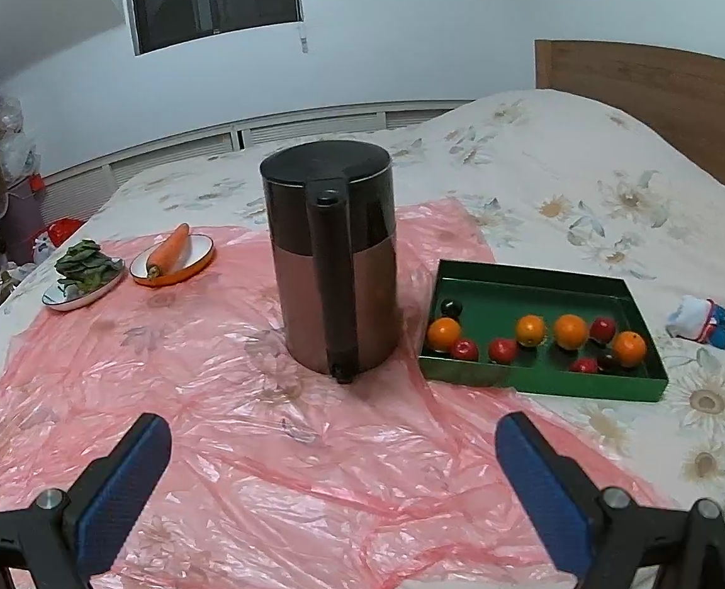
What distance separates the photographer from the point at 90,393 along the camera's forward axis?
1.274ft

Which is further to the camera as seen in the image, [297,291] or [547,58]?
[547,58]

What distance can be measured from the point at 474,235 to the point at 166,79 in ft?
6.20

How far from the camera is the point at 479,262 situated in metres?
0.59

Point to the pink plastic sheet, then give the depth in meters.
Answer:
(243, 484), 0.284 meters

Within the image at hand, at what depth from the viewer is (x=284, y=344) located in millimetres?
472

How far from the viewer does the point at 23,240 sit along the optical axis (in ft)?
5.04

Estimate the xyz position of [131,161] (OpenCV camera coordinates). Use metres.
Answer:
(-1.309, -0.776, 1.837)

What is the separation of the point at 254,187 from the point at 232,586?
995mm

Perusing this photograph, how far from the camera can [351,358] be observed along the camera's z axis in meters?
0.42

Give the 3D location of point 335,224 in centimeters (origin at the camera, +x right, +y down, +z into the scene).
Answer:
(-2.0, -5.1, 27.9)

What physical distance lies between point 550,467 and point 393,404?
0.991 ft

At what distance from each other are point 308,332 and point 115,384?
259 mm

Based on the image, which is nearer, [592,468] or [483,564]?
[483,564]

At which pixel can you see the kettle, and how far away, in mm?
[330,257], 294 mm

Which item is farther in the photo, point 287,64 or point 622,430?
point 287,64

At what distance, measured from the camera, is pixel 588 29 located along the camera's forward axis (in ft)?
3.75

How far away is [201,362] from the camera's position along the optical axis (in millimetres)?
433

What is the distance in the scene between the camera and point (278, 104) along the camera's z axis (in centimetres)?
187.2
